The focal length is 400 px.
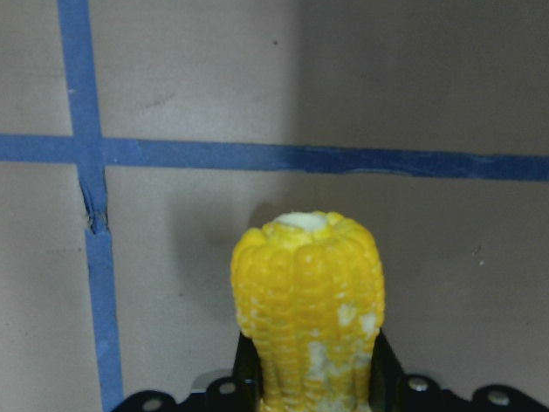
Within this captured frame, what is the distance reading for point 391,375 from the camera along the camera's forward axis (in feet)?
0.391

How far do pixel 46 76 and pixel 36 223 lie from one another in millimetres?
62

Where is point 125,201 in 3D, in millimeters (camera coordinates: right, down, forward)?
(-64, -2, 174)

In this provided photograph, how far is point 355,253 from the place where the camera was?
13.2 cm

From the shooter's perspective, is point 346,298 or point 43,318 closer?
point 346,298

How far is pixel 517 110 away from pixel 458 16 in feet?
0.153

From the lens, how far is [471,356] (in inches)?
7.97

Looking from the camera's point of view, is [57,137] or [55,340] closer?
[57,137]

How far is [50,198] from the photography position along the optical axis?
6.80 inches

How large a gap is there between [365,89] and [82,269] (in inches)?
5.73

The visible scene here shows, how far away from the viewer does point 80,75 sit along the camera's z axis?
160 mm

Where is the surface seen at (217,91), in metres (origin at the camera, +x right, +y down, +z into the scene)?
(-0.023, -0.046, 0.163)

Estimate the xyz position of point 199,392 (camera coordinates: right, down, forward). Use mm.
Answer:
(-22, 54, 117)

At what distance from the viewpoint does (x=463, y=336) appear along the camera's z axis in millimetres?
199

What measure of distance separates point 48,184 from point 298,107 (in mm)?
110

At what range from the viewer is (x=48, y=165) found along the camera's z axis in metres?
0.169

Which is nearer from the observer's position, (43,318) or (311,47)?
(311,47)

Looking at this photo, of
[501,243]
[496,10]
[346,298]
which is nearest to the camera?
[346,298]

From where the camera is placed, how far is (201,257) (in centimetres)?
18.3

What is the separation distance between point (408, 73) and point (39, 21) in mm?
145

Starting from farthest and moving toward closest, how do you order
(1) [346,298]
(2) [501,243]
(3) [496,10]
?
(2) [501,243], (3) [496,10], (1) [346,298]

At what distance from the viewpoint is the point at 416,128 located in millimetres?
168

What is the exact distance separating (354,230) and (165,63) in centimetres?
9.8
